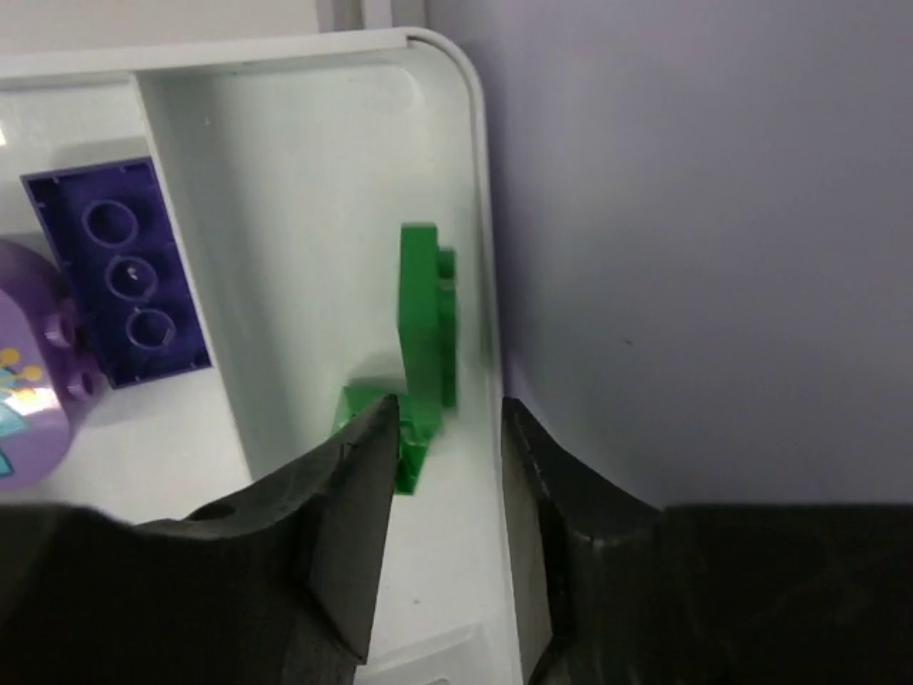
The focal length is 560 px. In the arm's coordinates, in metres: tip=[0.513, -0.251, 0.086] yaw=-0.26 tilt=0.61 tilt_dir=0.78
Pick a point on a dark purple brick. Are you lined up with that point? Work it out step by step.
Dark purple brick: pixel (123, 273)
Going straight down, the gripper lands at: (426, 377)
Offset right in the picture: about -0.080 m
Offset up in the picture: about 0.033 m
Picture right, in the arm's axes = (cos(yaw), sin(yaw)) = (cos(-0.26), sin(-0.26)) = (0.966, -0.257)
Picture up, in the arm's axes = (-sin(yaw), cos(yaw)) = (0.257, 0.966)
Move = offset right * picture right + offset up * picture up = -0.080 * (0.966, -0.257) + 0.033 * (0.257, 0.966) = (-0.069, 0.052) m
New position = tip + move = (0.513, -0.251) + (-0.069, 0.052) = (0.444, -0.199) m
Length of the move = sqrt((-0.069)^2 + 0.052^2) = 0.086 m
Lined up (within 0.02 m)? 0.086 >= 0.02, so no
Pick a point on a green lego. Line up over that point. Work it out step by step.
Green lego: pixel (425, 337)
Going straight down, the gripper lands at: (426, 377)
Offset right in the picture: about -0.001 m
Offset up in the picture: about 0.014 m
Picture right, in the arm's axes = (cos(yaw), sin(yaw)) = (cos(-0.26), sin(-0.26)) = (0.966, -0.257)
Picture up, in the arm's axes = (-sin(yaw), cos(yaw)) = (0.257, 0.966)
Move = offset right * picture right + offset up * picture up = -0.001 * (0.966, -0.257) + 0.014 * (0.257, 0.966) = (0.003, 0.014) m
New position = tip + move = (0.513, -0.251) + (0.003, 0.014) = (0.516, -0.237) m
Length of the move = sqrt(0.003^2 + 0.014^2) = 0.014 m
Lined up before moving (within 0.02 m)? 0.014 < 0.02, so yes
